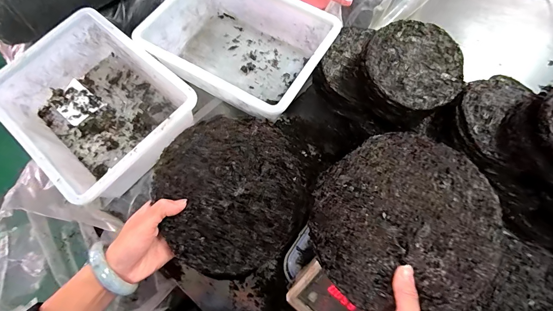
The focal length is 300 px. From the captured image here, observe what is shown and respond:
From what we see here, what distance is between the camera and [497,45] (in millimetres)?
1034

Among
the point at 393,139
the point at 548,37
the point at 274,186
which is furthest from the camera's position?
the point at 548,37

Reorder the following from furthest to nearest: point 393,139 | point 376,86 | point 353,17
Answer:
point 353,17 → point 376,86 → point 393,139

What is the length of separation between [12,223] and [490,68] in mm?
1684

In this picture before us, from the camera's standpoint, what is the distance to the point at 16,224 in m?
1.020

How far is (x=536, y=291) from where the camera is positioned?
0.436m

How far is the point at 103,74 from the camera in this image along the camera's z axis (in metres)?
0.708

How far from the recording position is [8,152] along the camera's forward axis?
6.462 ft

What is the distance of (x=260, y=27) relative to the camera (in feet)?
2.474

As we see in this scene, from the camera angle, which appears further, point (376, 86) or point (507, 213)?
point (507, 213)

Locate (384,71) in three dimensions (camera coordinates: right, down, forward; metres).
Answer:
(0.225, -0.176, 0.621)

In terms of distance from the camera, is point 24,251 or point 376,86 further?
point 24,251

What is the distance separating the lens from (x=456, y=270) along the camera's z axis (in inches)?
11.62

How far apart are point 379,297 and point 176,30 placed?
2.250 feet

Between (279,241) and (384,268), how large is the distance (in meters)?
0.144

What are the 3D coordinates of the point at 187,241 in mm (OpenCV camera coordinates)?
(-110, 106, 366)

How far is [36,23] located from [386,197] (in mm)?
1186

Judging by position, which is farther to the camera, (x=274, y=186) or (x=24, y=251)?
(x=24, y=251)

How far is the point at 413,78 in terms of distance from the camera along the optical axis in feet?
2.027

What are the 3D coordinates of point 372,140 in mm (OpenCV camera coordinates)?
(125, -19, 385)

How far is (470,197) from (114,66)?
0.761 metres

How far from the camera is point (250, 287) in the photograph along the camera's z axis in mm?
709

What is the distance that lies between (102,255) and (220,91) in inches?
16.08
